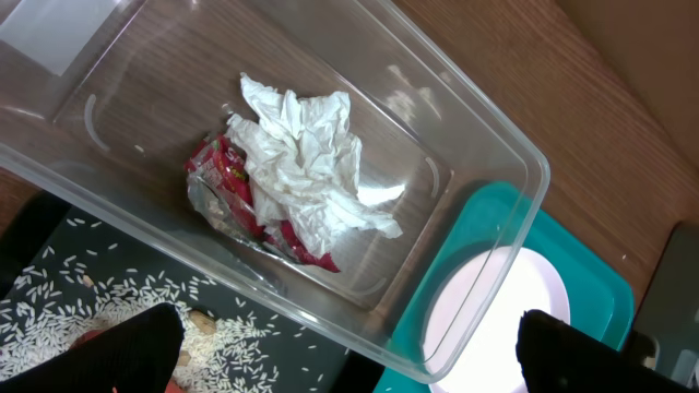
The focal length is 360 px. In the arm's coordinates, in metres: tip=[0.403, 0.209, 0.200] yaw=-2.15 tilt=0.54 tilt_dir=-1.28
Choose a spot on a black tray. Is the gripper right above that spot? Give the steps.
Black tray: pixel (66, 272)
Spot straight below the gripper: (260, 233)
Gap right in the picture ≈ -0.129 m
Gap up in the picture ≈ -0.024 m
Picture right, in the arm's axes = (cos(yaw), sin(yaw)) = (cos(-2.15), sin(-2.15)) = (-0.547, -0.837)
Picture up, in the arm's axes = (-sin(yaw), cos(yaw)) = (0.837, -0.547)
Move = gap right × picture right + gap up × picture up = -0.129 × (-0.547, -0.837) + (-0.024) × (0.837, -0.547) = (0.050, 0.121) m
New position = tip + move = (0.403, 0.209) + (0.050, 0.121) = (0.453, 0.330) m
Distance to move = √(0.050² + 0.121²) = 0.131 m
Lined up (within 0.02 m)? 0.131 ≥ 0.02, so no
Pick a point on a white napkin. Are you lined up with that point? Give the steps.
White napkin: pixel (306, 164)
Spot straight below the gripper: (260, 233)
Gap right in the picture ≈ 0.032 m
Gap up in the picture ≈ 0.051 m
Picture right, in the arm's axes = (cos(yaw), sin(yaw)) = (cos(-2.15), sin(-2.15)) = (-0.547, -0.837)
Picture up, in the arm's axes = (-sin(yaw), cos(yaw)) = (0.837, -0.547)
Move = gap right × picture right + gap up × picture up = 0.032 × (-0.547, -0.837) + 0.051 × (0.837, -0.547) = (0.025, -0.055) m
New position = tip + move = (0.403, 0.209) + (0.025, -0.055) = (0.428, 0.154) m
Distance to move = √(0.025² + (-0.055)²) = 0.060 m
Lined up (within 0.02 m)? 0.060 ≥ 0.02, so no
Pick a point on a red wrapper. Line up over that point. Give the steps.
Red wrapper: pixel (236, 179)
Spot straight below the gripper: (260, 233)
Gap right in the picture ≈ -0.016 m
Gap up in the picture ≈ 0.040 m
Picture right, in the arm's axes = (cos(yaw), sin(yaw)) = (cos(-2.15), sin(-2.15)) = (-0.547, -0.837)
Picture up, in the arm's axes = (-sin(yaw), cos(yaw)) = (0.837, -0.547)
Move = gap right × picture right + gap up × picture up = -0.016 × (-0.547, -0.837) + 0.040 × (0.837, -0.547) = (0.042, -0.008) m
New position = tip + move = (0.403, 0.209) + (0.042, -0.008) = (0.445, 0.201) m
Distance to move = √(0.042² + (-0.008)²) = 0.043 m
Lined up before moving (within 0.02 m)? 0.043 ≥ 0.02, so no
